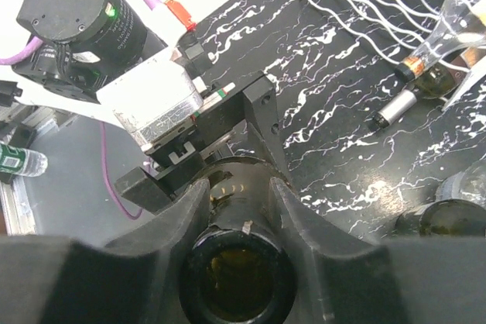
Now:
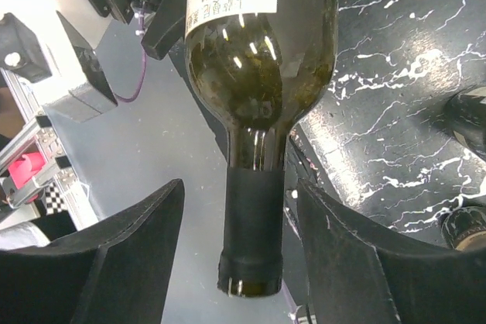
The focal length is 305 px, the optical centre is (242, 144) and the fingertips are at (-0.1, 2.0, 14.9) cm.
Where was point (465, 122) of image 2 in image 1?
[412, 232]
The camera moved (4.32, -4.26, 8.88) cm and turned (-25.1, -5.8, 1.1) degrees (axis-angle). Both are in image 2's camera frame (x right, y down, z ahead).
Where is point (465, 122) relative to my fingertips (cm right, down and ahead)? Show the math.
Same point in image 1: (412, 232)
Lens distortion: small
Without the rotation = (412, 232) rotated by (25.1, 5.8, -1.1) degrees = (450, 93)
Parallax in y = 93 - 122 = -29 px
Pixels from centre = 93 - 144 = -51 px
Depth = (focal length · move down - pixels from centre · move ahead) / parallax = (305 · (-4.26) - (-51) · 8.88) / (-29) = (-1299.3 - (-452.88)) / (-29) = -846.42 / (-29) = 29.2 cm
Right of the camera ≈ 21.7 cm
Down from the camera ≈ -2.1 cm
Offset = (right, down, depth) - fingertips = (21.7, -2.1, 29.2) - (-0.1, 2.0, 14.9) = (21.8, -4.1, 14.3) cm
Between the fingers? no
